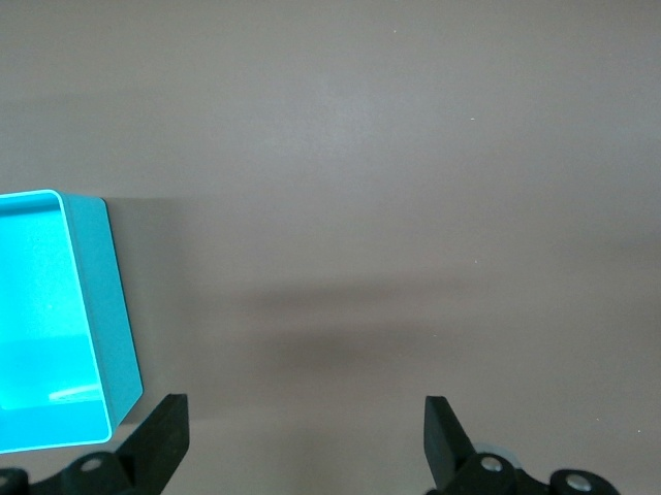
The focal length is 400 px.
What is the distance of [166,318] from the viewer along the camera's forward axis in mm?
587

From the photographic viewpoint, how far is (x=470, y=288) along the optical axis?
57.0 cm

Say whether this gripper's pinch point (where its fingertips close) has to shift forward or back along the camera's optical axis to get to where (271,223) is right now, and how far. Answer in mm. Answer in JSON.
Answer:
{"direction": "forward", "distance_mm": 397}

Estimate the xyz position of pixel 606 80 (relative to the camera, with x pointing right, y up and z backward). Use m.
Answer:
(0.360, 0.226, -0.522)

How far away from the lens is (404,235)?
1.838ft

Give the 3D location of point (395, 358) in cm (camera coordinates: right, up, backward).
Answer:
(9.0, -15.7, -58.8)

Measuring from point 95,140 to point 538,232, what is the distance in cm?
62.8

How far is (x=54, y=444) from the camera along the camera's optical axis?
20.30 inches

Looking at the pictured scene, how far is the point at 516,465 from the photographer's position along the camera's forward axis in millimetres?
611

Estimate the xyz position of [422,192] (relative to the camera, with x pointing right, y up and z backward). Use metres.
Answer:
(0.123, 0.082, -0.550)

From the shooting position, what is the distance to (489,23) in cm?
51.5

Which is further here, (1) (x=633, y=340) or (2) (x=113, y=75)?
(1) (x=633, y=340)

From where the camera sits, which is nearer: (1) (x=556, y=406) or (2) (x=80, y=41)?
(2) (x=80, y=41)

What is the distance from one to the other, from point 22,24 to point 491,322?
0.758 meters

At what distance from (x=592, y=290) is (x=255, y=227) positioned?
1.597ft

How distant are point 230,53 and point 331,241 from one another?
0.936 feet

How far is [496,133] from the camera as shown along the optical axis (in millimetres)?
536

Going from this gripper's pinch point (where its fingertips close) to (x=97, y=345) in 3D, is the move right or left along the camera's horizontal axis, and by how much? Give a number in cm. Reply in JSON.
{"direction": "left", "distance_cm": 28.4}

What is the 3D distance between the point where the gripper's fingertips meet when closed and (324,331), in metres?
0.424

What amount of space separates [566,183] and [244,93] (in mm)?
455

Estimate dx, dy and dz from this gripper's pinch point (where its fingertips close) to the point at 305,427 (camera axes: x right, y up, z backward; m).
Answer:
(-0.033, -0.206, -0.444)

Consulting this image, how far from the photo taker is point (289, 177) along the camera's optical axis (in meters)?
0.551

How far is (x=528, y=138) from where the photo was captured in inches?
21.10

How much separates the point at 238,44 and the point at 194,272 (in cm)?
31.7

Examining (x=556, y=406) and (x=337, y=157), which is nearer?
(x=337, y=157)
